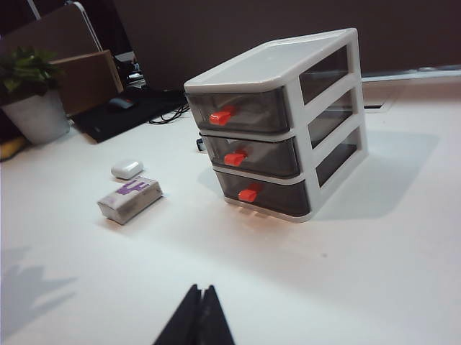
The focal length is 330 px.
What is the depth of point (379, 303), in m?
0.242
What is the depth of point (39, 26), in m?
1.238
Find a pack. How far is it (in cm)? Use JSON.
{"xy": [130, 199], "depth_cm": 43.9}
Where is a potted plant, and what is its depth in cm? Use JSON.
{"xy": [36, 94], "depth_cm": 87.3}
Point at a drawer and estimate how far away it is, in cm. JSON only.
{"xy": [281, 122], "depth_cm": 29.1}
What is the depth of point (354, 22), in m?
0.596
